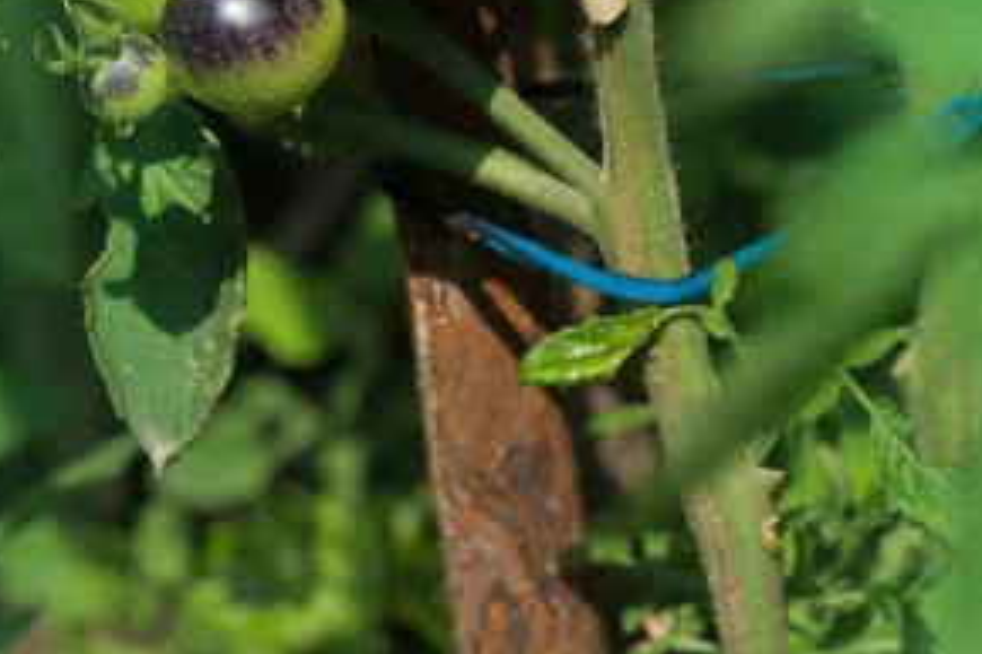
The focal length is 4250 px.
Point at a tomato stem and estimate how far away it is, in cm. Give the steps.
Position in the image: (438, 154)
Edges: (309, 113), (587, 205)
Span in pixels = sqrt((587 - 309)**2 + (205 - 113)**2) = 293 px
True span ~ 6.4 cm
Depth = focal length * true span / span in pixels = 4250 * 6.4 / 293 = 92.8 cm
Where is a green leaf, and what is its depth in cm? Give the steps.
Position in the image: (167, 279)
Edges: (160, 469), (171, 106)
Span in pixels = sqrt((171 - 160)**2 + (469 - 106)**2) = 363 px
True span ~ 8.0 cm
Depth = focal length * true span / span in pixels = 4250 * 8.0 / 363 = 93.7 cm
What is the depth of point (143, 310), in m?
0.943
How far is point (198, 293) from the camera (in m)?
0.944
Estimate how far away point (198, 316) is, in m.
0.941
